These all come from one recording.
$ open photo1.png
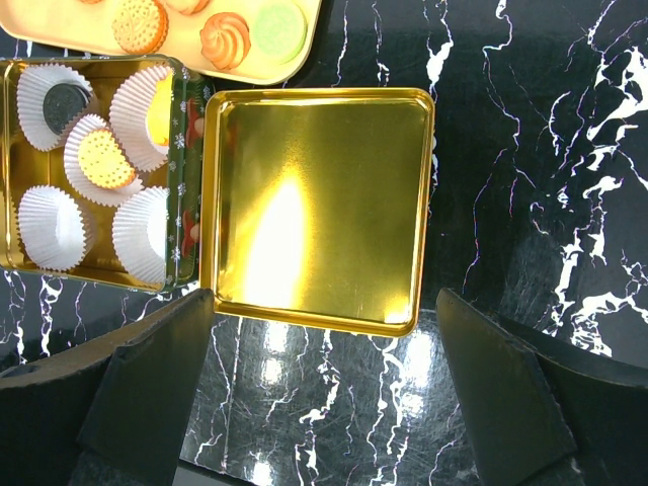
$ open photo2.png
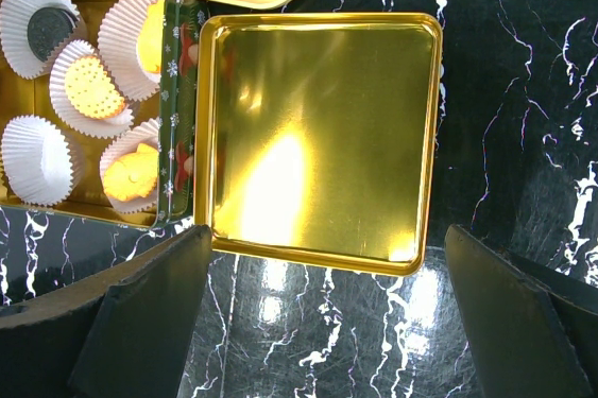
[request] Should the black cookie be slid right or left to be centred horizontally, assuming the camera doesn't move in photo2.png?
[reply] right
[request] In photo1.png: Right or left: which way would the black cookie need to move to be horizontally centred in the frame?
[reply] right
